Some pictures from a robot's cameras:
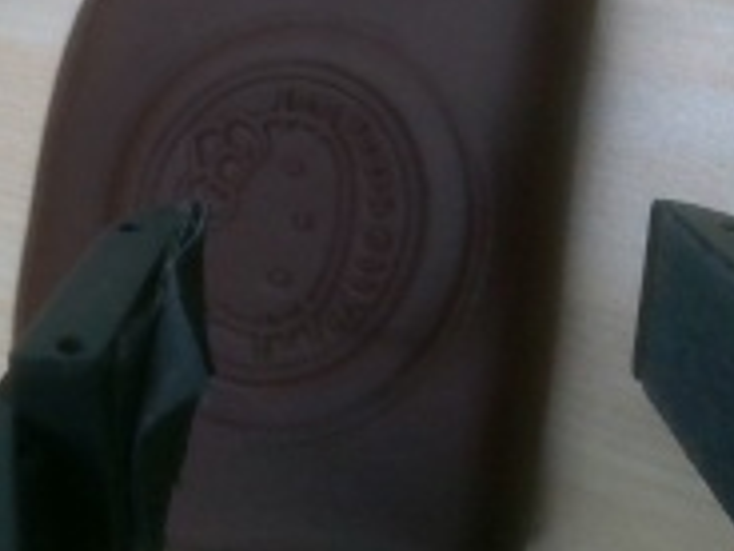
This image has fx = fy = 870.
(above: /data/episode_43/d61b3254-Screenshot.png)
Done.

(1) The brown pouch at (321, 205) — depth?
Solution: 139 mm or so.
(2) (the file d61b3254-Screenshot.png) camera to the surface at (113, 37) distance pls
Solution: Approximately 156 mm.
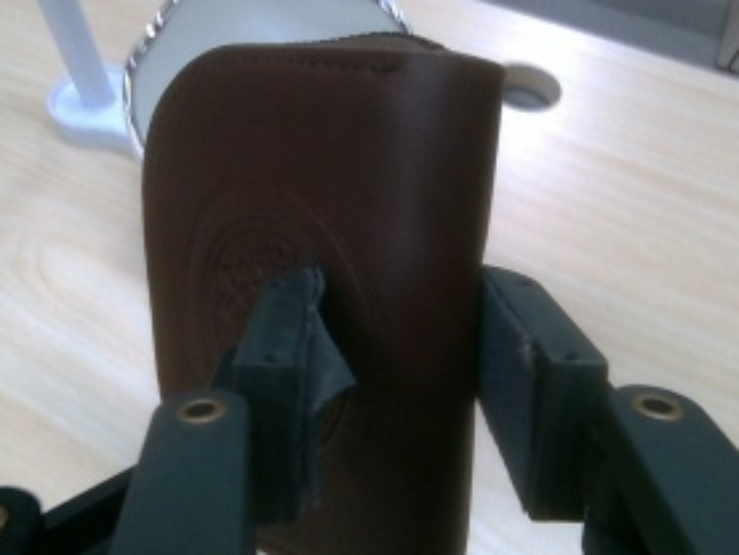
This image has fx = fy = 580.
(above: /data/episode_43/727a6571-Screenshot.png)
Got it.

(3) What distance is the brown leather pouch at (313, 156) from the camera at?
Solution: Roughly 91 mm from the viewpoint.
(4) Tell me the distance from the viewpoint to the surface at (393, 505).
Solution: Roughly 97 mm.
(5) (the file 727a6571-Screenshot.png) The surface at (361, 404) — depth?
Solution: Maybe 96 mm.
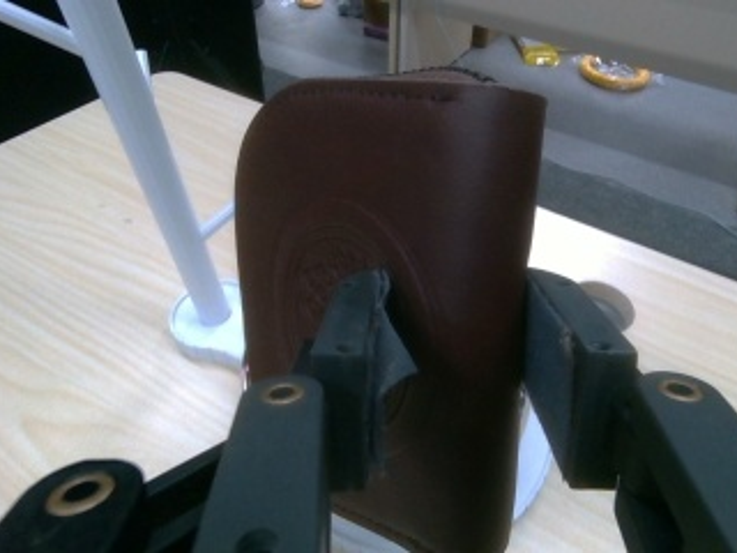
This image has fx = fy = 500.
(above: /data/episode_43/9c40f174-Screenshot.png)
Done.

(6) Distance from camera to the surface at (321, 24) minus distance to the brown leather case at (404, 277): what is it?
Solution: 2385 mm.
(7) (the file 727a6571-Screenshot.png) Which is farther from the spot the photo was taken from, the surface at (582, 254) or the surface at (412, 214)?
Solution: Looks like the surface at (582, 254).
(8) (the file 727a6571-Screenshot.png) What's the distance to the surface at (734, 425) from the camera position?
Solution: The depth is 264 mm.
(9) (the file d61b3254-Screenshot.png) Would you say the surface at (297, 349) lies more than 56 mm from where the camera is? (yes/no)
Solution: yes
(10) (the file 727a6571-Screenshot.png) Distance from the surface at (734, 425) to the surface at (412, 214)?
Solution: ~248 mm
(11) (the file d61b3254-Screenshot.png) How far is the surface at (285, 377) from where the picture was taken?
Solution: Depth: 139 mm.
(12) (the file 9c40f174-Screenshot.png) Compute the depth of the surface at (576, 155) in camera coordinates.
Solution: Maybe 1714 mm.
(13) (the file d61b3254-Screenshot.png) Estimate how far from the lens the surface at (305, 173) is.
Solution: The surface at (305, 173) sits about 140 mm away.
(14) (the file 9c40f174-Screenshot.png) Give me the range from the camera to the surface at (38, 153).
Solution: Approximately 489 mm.
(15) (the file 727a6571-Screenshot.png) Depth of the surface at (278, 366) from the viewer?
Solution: 71 mm.
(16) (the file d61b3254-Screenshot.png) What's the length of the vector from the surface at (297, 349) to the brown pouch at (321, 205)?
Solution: ~23 mm
